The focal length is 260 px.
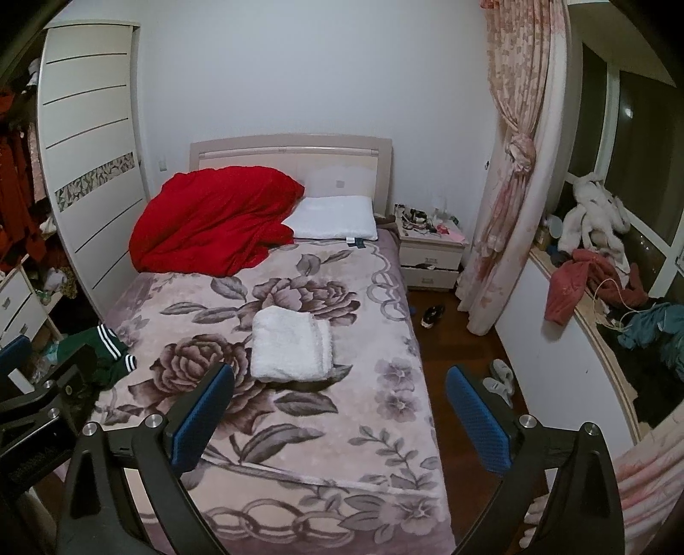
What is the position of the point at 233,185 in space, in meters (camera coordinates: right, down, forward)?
(-0.543, -0.550, 1.219)

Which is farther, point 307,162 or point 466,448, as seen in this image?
point 307,162

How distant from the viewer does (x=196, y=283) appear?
1.105 metres

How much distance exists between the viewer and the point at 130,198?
143.1 cm

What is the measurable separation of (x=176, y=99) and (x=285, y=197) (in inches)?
47.59

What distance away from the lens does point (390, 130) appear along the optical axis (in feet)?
4.748

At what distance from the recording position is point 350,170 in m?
1.552

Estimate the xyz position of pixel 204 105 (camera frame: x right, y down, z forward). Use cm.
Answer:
(-91.4, -127.8, 129.5)

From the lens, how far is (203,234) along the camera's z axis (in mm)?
1172

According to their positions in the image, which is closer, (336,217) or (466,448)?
(466,448)

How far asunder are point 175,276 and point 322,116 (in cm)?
128.6

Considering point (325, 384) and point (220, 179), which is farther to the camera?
point (220, 179)

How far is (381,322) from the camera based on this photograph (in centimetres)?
99.6

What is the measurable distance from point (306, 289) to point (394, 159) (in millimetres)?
1101

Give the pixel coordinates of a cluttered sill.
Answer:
[599, 273]

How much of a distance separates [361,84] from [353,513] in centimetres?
199.7

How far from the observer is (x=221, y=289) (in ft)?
3.573

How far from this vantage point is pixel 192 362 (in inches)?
30.62
